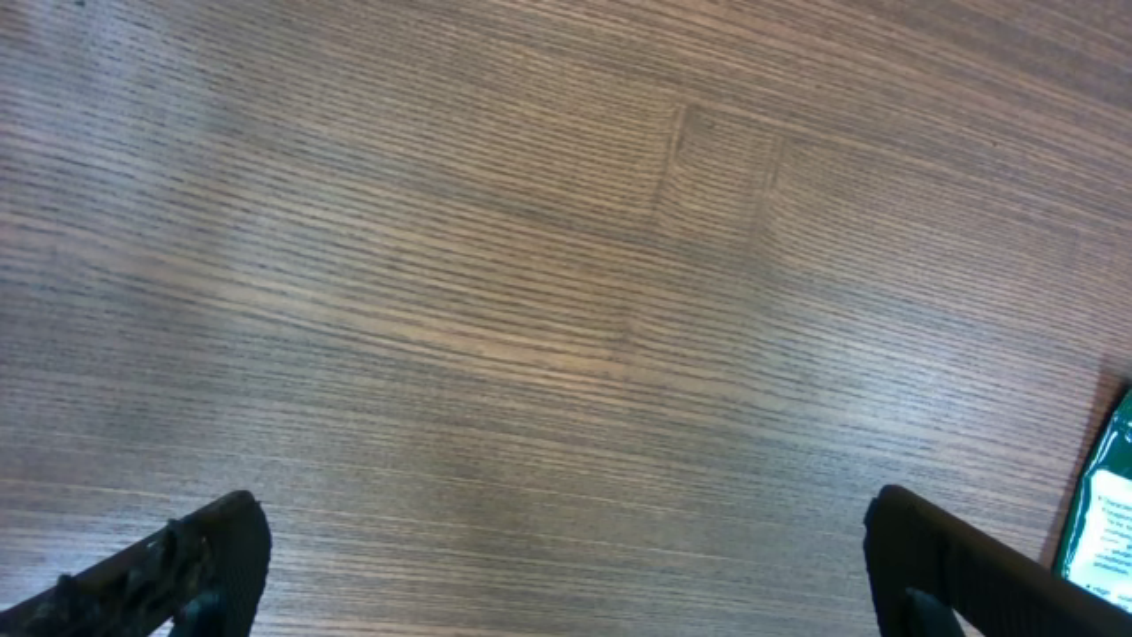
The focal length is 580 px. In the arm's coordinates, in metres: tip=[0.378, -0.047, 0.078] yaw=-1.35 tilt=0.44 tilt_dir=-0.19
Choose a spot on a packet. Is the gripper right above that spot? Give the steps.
Packet: pixel (1093, 551)
Going straight down, the gripper lands at: (511, 410)
Offset right in the picture: about 0.238 m
Offset up in the picture: about -0.065 m
Picture right, in the arm's axes = (cos(yaw), sin(yaw)) = (cos(-1.35), sin(-1.35)) = (0.219, -0.976)
Picture up, in the arm's axes = (-sin(yaw), cos(yaw)) = (0.976, 0.219)
Move = offset right * picture right + offset up * picture up = 0.238 * (0.219, -0.976) + (-0.065) * (0.976, 0.219) = (-0.011, -0.247) m
New position = tip + move = (0.378, -0.047) + (-0.011, -0.247) = (0.367, -0.294) m
Length of the move = sqrt((-0.011)^2 + (-0.247)^2) = 0.247 m
Lined up (within 0.02 m)? 0.247 >= 0.02, so no
